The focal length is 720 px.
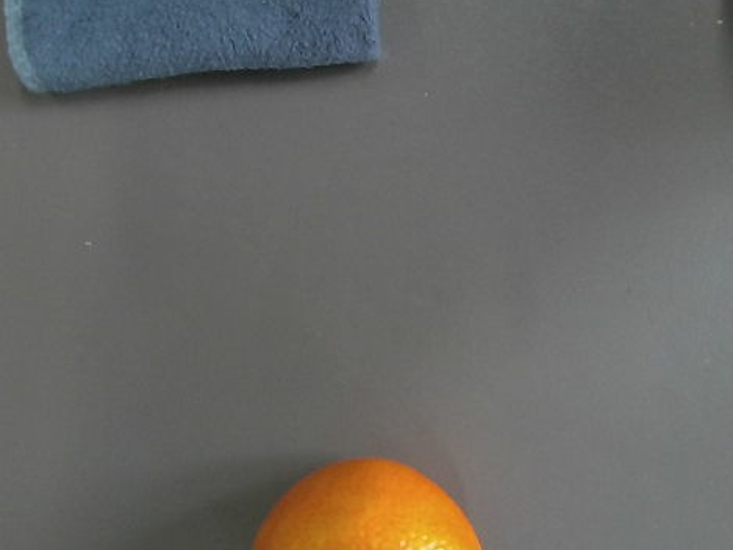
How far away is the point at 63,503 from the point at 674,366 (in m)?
0.221

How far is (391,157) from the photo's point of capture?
0.825 ft

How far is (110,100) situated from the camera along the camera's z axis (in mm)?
257

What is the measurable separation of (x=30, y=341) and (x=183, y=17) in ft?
0.413

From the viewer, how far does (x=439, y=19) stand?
0.249 metres

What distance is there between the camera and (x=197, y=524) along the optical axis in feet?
0.852

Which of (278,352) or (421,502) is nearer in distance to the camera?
(421,502)

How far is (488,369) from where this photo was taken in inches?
9.89

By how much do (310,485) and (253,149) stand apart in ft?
0.378

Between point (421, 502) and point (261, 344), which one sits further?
point (261, 344)

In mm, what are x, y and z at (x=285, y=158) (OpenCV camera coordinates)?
(-28, -41, 254)

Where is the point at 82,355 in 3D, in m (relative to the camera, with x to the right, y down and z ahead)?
(-0.101, 0.029, 0.261)

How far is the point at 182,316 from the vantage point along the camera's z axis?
258 mm

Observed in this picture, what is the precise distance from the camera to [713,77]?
0.798ft

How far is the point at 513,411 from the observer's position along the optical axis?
25.1cm

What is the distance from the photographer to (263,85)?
25.4cm

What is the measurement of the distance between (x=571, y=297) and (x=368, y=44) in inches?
4.38

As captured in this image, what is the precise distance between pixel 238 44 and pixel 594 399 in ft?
0.565

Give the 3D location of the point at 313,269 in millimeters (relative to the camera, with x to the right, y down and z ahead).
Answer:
(-19, -2, 254)

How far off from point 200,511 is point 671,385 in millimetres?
171
